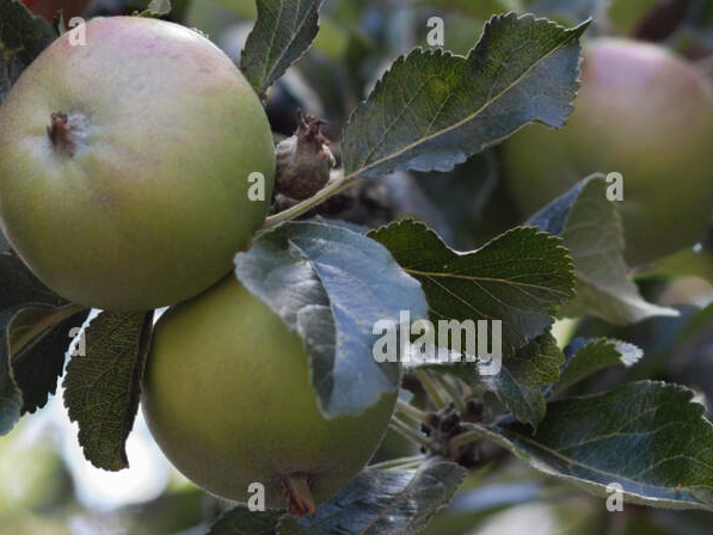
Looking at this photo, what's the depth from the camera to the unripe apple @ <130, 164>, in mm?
384 millimeters.
